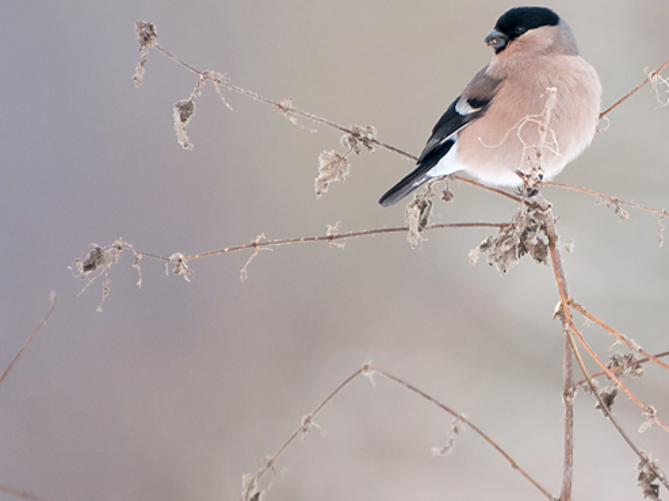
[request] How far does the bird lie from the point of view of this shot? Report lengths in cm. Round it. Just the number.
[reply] 71
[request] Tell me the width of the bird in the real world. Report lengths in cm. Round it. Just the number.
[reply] 8
